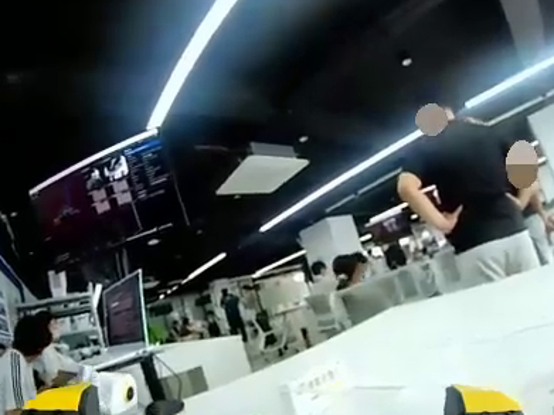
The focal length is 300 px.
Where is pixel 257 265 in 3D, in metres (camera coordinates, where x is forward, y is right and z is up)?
(5.365, -0.356, -1.050)

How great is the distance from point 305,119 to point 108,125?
7.082 ft

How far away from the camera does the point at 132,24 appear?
165.5 centimetres

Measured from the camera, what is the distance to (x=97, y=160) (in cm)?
91.4

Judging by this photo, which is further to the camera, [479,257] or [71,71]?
[71,71]

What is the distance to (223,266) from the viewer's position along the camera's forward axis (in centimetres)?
530.8

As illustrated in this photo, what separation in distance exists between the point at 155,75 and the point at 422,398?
2551mm

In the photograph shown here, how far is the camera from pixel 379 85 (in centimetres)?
319.9

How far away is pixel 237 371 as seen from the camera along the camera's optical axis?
206.0 centimetres

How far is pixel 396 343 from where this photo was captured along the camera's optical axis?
2.054 feet

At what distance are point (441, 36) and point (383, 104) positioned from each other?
4.021 feet

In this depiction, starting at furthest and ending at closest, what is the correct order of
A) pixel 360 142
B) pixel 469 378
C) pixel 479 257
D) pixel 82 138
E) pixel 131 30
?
pixel 360 142 → pixel 82 138 → pixel 131 30 → pixel 479 257 → pixel 469 378

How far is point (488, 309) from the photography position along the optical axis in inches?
22.76

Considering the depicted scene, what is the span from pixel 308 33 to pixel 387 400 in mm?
2739

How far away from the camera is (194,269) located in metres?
5.21

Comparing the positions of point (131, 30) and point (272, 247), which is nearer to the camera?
point (131, 30)

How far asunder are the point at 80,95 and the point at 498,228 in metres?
2.96

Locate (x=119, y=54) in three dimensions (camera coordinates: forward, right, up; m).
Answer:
(1.828, -1.143, 1.207)

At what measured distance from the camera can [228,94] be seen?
2786 mm

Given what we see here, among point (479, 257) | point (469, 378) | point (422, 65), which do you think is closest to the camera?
point (469, 378)

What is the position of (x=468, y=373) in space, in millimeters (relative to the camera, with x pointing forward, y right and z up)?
(312, 276, -219)

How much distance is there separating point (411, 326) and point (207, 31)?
1.93 meters

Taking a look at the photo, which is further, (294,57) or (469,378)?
(294,57)
